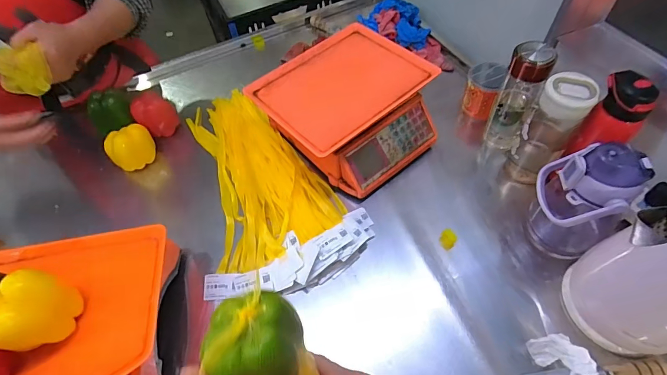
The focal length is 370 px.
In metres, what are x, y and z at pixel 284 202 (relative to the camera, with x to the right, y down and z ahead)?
(-0.089, 0.027, 0.668)

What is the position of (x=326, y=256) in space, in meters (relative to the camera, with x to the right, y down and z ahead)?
(-0.012, 0.109, 0.584)

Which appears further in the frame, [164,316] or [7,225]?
[7,225]

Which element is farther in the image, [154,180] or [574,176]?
[154,180]

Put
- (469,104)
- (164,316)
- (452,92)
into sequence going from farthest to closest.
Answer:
(452,92), (469,104), (164,316)

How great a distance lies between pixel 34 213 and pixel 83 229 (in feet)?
0.378

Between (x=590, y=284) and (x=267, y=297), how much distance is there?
1.555 feet

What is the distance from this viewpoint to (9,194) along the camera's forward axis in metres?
0.798

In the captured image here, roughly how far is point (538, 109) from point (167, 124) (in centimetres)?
71.3

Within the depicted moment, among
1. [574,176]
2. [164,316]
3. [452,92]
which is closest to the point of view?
[574,176]

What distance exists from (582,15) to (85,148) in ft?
3.832

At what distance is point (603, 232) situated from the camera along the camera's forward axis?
0.602 metres

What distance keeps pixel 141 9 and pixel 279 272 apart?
617 mm

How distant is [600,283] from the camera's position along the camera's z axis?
0.511m

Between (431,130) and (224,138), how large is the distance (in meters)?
0.432

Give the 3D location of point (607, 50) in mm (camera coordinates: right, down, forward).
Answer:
(472, -236, 631)

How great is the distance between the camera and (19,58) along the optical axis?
1.875 ft

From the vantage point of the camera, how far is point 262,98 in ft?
2.279

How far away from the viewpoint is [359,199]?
0.681 metres

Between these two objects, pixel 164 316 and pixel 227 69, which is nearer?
pixel 164 316

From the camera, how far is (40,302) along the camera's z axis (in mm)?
411

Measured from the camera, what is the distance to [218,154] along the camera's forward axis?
2.517 feet

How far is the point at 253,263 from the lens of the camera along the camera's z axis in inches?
24.05
